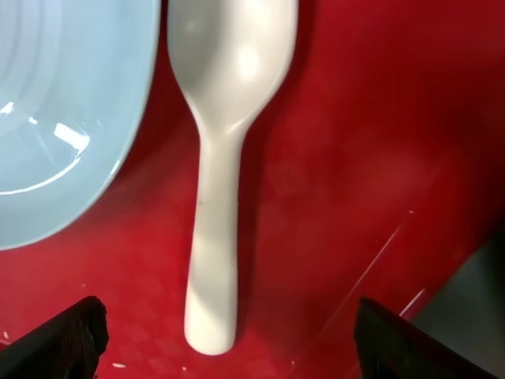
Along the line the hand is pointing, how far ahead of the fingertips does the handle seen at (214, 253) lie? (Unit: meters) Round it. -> 0.03
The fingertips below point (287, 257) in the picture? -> yes
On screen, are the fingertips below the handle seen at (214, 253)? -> yes
